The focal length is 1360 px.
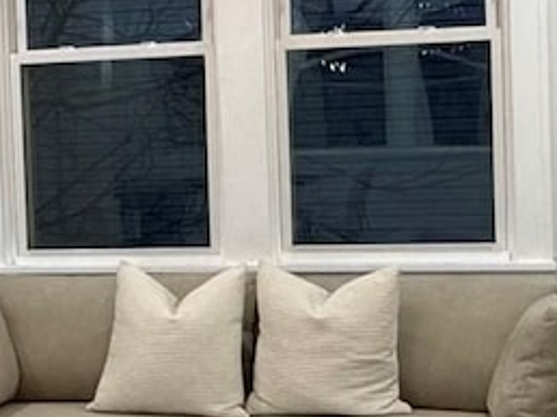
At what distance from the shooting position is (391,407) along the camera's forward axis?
13.3ft

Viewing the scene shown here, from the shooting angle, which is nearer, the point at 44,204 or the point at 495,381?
the point at 495,381

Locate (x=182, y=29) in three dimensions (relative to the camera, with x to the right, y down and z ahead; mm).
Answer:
(-336, -627, 4727)

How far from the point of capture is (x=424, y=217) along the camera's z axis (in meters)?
4.61

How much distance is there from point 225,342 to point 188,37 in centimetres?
115

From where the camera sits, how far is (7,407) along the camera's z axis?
4.29 meters

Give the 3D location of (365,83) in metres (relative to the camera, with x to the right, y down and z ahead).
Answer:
(0.30, -0.43, 4.62)

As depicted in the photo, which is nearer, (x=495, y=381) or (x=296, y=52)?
(x=495, y=381)

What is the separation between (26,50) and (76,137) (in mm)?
358

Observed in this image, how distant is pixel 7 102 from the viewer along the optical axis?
4.79 m

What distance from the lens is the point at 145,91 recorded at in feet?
15.6

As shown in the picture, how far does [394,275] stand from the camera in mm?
4173

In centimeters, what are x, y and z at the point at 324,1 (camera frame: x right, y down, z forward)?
(16, -71, 462)

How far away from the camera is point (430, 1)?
180 inches

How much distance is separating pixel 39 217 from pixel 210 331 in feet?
3.35

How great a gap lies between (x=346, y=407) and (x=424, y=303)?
17.9 inches

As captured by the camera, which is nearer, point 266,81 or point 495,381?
point 495,381

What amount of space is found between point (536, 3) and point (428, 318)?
1069 millimetres

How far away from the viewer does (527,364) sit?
12.0ft

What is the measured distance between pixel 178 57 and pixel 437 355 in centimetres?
139

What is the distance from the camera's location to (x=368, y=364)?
405 centimetres
